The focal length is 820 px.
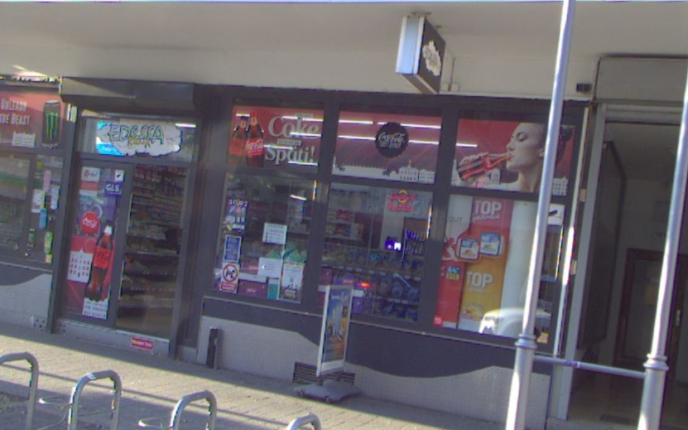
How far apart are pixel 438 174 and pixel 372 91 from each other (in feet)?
3.92

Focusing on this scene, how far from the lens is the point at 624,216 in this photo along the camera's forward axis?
13423 millimetres

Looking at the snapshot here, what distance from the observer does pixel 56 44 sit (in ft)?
35.1

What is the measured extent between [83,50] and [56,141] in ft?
3.94

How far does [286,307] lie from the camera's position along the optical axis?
369 inches

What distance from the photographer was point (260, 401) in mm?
8025

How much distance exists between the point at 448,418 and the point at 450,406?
260 mm

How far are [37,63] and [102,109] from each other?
1.45 meters

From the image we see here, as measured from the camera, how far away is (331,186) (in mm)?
9314

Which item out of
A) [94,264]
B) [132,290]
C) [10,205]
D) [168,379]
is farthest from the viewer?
[132,290]

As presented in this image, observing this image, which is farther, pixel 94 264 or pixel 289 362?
pixel 94 264

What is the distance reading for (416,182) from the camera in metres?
8.92

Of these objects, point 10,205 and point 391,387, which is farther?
point 10,205

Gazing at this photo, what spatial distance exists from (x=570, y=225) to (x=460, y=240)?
114 centimetres

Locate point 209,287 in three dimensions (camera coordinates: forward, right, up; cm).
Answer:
(980, -163, -85)

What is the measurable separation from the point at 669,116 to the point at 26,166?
8048 millimetres

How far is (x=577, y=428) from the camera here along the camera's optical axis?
810 centimetres

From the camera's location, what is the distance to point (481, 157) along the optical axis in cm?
873

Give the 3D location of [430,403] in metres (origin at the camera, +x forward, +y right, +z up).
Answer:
(8.65, 0.91, -1.94)

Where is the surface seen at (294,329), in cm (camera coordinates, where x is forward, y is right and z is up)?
(931, -58, -127)

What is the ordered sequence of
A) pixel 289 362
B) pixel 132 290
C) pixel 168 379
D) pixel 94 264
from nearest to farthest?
pixel 168 379, pixel 289 362, pixel 94 264, pixel 132 290

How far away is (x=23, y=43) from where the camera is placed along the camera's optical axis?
1096 cm

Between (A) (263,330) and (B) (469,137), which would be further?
(A) (263,330)
